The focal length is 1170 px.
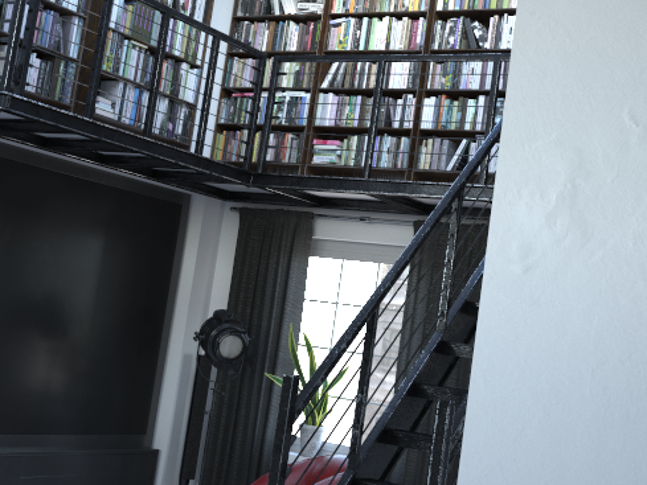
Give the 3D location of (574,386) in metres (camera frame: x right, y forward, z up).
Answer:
(0.60, 2.81, -0.35)

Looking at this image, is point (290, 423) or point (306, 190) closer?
point (290, 423)

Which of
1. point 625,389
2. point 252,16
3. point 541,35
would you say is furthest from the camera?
point 252,16

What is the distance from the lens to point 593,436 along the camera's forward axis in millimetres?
2767

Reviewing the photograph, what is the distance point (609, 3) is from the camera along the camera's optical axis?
2893mm

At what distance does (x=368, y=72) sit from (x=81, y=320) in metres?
2.69

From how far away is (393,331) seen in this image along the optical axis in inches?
336

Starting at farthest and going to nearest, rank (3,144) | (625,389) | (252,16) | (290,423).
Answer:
(252,16)
(3,144)
(290,423)
(625,389)

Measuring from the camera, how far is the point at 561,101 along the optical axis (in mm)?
2927

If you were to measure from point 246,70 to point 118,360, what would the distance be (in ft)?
7.88

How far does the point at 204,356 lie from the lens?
838 cm

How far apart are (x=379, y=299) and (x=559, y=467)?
4.84ft

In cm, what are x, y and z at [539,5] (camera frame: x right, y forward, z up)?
(56, 300, 61)

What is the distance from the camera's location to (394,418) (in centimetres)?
438

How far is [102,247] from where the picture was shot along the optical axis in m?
8.40

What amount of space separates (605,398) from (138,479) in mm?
6518

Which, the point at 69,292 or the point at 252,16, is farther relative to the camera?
the point at 252,16

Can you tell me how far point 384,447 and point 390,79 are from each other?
445 centimetres

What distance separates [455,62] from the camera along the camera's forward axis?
8.09 m

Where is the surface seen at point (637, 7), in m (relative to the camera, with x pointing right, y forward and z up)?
(0.78, 2.85, 0.58)

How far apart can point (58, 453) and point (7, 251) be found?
4.77ft

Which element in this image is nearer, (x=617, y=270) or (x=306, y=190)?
(x=617, y=270)

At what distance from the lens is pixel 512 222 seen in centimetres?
295
